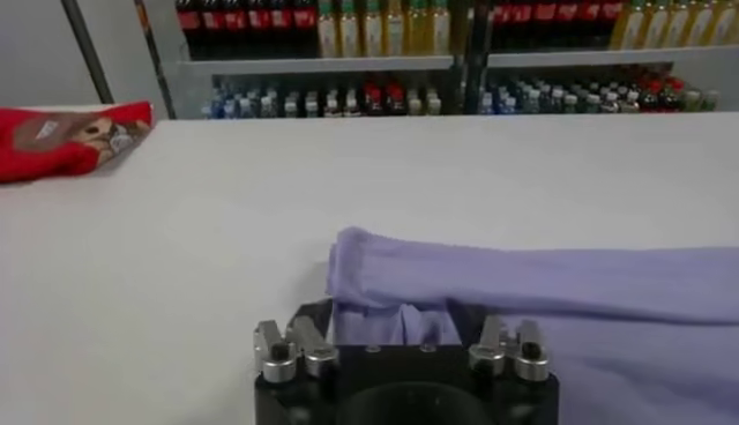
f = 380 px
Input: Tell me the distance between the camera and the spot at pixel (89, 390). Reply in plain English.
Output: That's 21.4 centimetres.
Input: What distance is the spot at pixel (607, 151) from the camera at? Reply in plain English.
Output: Approximately 44.7 centimetres.
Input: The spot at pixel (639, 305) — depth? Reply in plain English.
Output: Somewhere near 24.7 centimetres.
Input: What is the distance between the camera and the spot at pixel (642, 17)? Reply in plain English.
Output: The camera is 122.2 centimetres from the spot at pixel (642, 17).
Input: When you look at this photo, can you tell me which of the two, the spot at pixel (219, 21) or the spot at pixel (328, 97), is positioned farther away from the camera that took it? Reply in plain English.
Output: the spot at pixel (328, 97)
